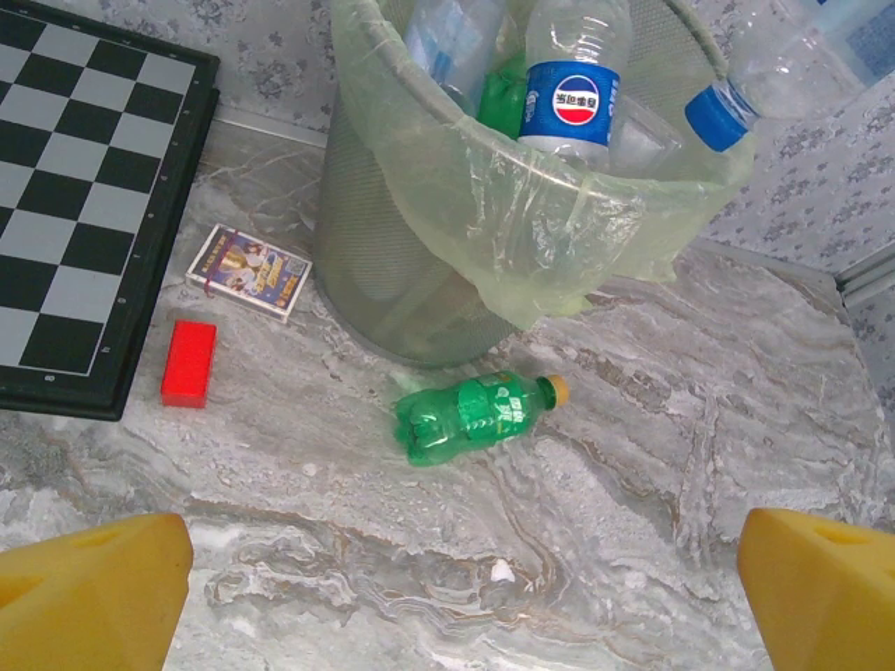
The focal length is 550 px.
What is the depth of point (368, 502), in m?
0.439
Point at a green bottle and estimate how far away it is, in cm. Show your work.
Position in the image: (467, 415)
Edges: (471, 379), (492, 444)
Apparent size = √((492 − 471)² + (444 − 379)²) = 68 px
Physical size ≈ 5.6 cm
Distance from the camera = focal length × physical size / apparent size = 550 × 5.6 / 68 = 45.3 cm
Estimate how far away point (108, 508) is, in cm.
37.4
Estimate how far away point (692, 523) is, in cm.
54.4
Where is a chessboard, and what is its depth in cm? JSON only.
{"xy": [106, 108], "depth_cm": 46.1}
